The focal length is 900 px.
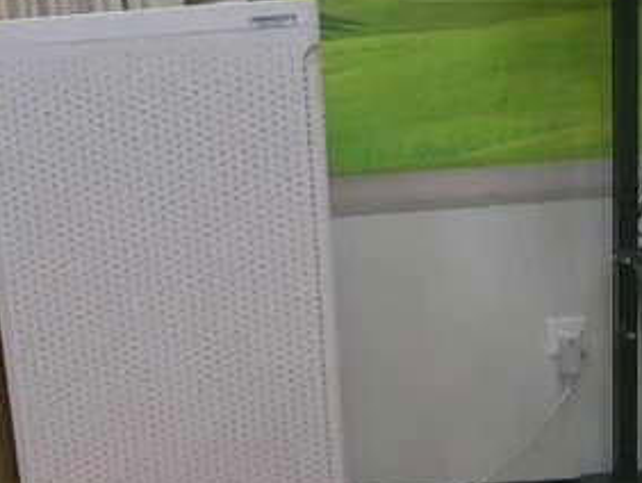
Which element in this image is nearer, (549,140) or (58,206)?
(58,206)

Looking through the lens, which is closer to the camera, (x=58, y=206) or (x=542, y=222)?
(x=58, y=206)

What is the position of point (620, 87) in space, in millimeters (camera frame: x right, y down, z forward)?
(590, -298, 1820)

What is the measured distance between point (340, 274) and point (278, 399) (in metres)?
0.534

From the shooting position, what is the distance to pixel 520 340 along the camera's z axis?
1997mm

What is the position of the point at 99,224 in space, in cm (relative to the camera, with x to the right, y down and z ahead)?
(-35.4, -2.5, 143.7)

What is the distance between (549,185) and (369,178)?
0.387 meters

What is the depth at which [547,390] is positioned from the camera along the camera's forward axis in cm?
200.7

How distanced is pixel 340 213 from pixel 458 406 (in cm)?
51.5

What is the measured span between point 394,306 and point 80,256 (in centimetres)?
78.6

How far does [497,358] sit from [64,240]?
101.8cm

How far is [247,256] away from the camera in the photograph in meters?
1.445

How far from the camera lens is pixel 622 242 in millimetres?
1837

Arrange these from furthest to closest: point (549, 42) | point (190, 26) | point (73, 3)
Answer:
point (549, 42)
point (73, 3)
point (190, 26)

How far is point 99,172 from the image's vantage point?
143.0 cm

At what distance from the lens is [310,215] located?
4.722 ft

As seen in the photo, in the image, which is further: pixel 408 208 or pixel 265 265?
pixel 408 208

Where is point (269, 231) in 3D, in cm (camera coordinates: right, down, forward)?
(-8.1, -1.4, 144.3)

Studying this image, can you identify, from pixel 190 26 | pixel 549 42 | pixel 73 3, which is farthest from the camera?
pixel 549 42

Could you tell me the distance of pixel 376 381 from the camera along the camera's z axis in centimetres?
200.4

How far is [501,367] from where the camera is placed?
200.3cm

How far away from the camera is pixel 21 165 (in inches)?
56.16

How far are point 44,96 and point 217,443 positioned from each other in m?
0.621
